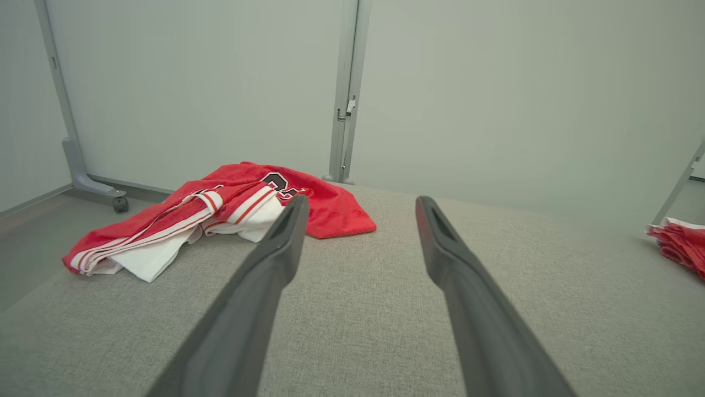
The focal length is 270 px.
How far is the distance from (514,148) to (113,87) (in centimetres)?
121.5

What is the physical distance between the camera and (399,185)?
2.682ft

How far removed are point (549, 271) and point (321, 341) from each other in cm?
29.5

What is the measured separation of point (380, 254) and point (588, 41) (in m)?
0.719

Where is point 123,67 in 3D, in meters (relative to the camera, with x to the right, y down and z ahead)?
(-0.693, -0.370, 0.783)

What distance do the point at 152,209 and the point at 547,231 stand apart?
584mm

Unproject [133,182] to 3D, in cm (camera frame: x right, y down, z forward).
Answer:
(-79.8, -2.7, 95.4)

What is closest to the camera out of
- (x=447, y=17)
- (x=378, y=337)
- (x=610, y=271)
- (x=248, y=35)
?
(x=378, y=337)

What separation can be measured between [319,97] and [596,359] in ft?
2.373

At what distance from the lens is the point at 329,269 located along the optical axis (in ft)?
0.963

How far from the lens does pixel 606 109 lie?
0.642 meters

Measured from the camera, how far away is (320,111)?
754mm

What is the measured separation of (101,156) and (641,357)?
139.6 centimetres

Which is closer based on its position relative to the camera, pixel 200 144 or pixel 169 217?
pixel 169 217

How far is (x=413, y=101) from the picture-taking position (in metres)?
0.717

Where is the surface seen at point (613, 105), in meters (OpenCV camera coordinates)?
(0.647, -0.209, 0.636)

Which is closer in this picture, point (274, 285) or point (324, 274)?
point (274, 285)

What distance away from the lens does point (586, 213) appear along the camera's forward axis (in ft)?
2.465

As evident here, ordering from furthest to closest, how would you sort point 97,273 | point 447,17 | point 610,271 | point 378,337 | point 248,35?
point 248,35 > point 447,17 > point 610,271 > point 97,273 > point 378,337

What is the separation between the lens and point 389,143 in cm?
77.3

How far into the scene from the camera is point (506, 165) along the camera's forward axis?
740mm

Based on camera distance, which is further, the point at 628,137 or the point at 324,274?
the point at 628,137

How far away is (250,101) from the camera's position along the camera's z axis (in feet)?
2.519
